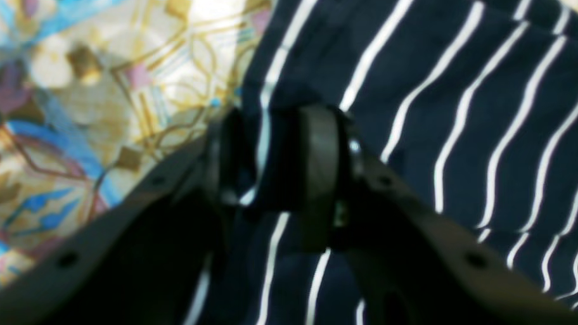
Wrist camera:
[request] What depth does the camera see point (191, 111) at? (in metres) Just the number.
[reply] 0.117
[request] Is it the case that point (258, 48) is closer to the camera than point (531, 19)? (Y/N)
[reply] Y.
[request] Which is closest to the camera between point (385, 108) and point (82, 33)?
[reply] point (82, 33)
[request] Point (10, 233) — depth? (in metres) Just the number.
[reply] 0.109
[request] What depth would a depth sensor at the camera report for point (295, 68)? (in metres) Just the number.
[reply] 0.111
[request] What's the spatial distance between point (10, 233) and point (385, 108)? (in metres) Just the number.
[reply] 0.134
